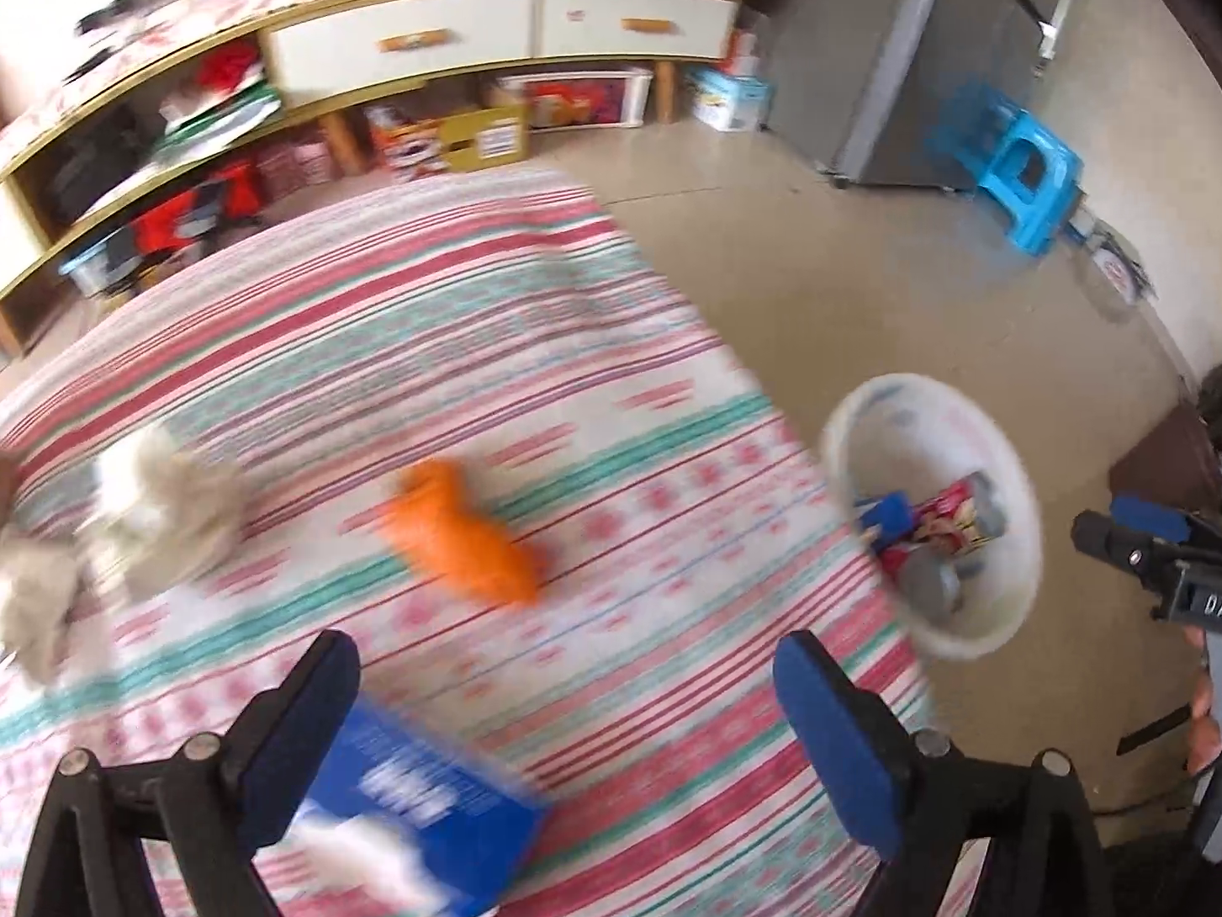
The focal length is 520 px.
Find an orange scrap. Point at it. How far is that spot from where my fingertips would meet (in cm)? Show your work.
Where the fingertips would meet: pixel (564, 628), depth ~ 13.1 cm
Orange scrap: pixel (468, 543), depth ~ 18.6 cm
Forward = object depth - fingertip depth = 18.6 - 13.1 = 5.5 cm
Right of the fingertips ~ -3.5 cm
Down from the fingertips ~ -1.6 cm
Straight-line distance = sqrt(forward**2 + right**2 + down**2) = sqrt(5.5**2 + (-3.5)**2 + (-1.6)**2) = 6.7 cm
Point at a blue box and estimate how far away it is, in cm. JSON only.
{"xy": [427, 814], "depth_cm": 14.3}
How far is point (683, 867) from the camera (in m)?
0.154
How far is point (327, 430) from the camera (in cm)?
22.7
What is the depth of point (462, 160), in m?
0.824
